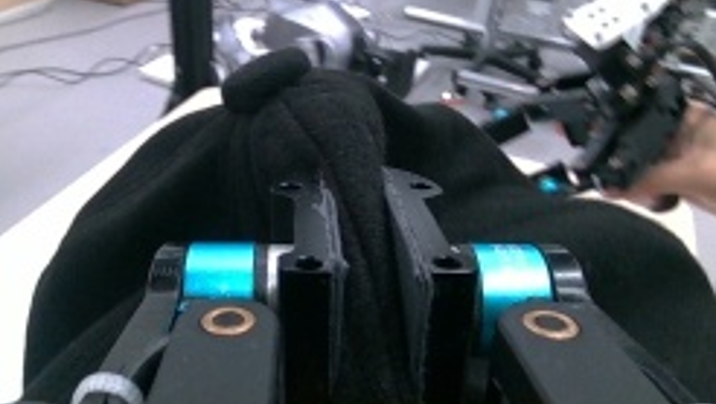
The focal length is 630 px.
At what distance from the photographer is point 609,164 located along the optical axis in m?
0.42

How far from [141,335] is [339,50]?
210.2cm

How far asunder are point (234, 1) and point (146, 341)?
319.8cm

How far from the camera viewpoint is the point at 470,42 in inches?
99.59

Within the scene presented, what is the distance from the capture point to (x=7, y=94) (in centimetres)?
207.1

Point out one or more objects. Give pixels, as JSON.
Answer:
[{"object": "black cloth", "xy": [371, 222]}]

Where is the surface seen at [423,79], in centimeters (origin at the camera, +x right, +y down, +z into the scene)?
(24.0, -46.4, 243.2)

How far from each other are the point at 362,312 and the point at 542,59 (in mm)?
2700

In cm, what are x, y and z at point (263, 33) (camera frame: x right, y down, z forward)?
(-35.2, -62.2, 229.3)

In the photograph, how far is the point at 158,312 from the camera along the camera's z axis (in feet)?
0.25

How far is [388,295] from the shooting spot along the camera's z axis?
9.3 cm

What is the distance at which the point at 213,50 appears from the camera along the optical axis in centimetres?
152.9

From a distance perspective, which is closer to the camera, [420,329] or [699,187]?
[420,329]

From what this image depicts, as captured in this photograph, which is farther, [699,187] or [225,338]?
[699,187]

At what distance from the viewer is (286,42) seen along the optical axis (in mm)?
2175

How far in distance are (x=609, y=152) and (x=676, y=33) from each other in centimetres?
8.1

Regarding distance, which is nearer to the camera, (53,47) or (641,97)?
(641,97)

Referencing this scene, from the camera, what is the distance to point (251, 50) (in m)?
2.30
